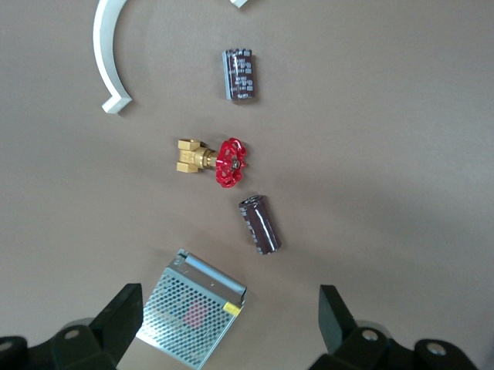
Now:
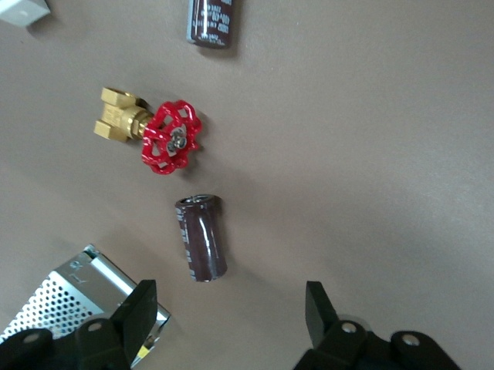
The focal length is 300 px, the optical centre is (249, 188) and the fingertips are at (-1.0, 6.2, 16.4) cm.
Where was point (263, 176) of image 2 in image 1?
[292, 175]
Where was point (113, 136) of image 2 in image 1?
[190, 170]
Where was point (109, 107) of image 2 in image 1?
[184, 152]
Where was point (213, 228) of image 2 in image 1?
[267, 217]
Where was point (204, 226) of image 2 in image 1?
[260, 216]
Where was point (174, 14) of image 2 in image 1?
[213, 83]
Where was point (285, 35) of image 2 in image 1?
[288, 80]
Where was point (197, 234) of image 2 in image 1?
[257, 223]
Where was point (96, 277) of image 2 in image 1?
[192, 269]
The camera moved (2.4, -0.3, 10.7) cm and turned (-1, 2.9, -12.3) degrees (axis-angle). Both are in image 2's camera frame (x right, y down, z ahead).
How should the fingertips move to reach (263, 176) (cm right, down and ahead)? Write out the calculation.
Match in image 1: (292, 175)
Lens distortion: small, but the point shifts too little to triangulate reliably
Depth ~ 22.8 cm
Right of the camera = (x - centre x) * depth / focal length = (263 - 249) * 22.8 / 300 = 1.1 cm
Down from the camera = (y - centre y) * depth / focal length = (176 - 188) * 22.8 / 300 = -0.9 cm
Offset = (right, down, depth) - fingertips = (1.1, -0.9, 22.8) - (-1.0, 6.2, 16.4) = (2.1, -7.1, 6.4) cm
Is that point where the fingertips would close? no
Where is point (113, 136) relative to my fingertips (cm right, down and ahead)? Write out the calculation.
Match in image 1: (190, 170)
Lens distortion: small
Corrected for the turn = (190, 170) rotated by (1, -2.9, 12.3) degrees = (180, 151)
Shift in x = 180 - 113 = 67 px
Pixels from centre = 180 - 249 = -69 px
Depth = (focal length * move right - pixels from centre * move ahead) / shift = (300 * 2.4 - (-69) * 10.7) / 67 = (720 - (-738.3)) / 67 = 1458.3 / 67 = 21.8 cm
Right of the camera = (x - centre x) * depth / focal length = (113 - 249) * 21.8 / 300 = -9.9 cm
Down from the camera = (y - centre y) * depth / focal length = (136 - 188) * 21.8 / 300 = -3.8 cm
Offset = (right, down, depth) - fingertips = (-9.9, -3.8, 21.8) - (-1.0, 6.2, 16.4) = (-8.9, -10.0, 5.4) cm
Is that point where the fingertips would close? no
